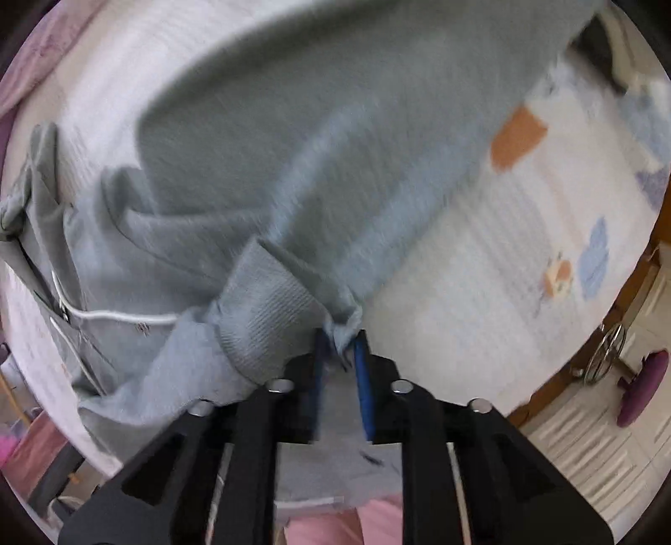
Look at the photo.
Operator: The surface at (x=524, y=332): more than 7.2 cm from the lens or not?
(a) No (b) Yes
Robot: b
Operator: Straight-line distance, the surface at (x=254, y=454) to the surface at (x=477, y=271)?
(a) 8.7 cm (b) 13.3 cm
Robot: b
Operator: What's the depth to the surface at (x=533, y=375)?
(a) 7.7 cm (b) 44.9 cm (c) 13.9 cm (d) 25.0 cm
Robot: c
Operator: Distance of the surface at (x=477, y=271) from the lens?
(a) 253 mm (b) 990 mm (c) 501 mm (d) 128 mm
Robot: d
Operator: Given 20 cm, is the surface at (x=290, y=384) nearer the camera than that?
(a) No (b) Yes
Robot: b
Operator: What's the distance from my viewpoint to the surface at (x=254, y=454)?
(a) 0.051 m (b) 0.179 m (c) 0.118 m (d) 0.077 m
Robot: a
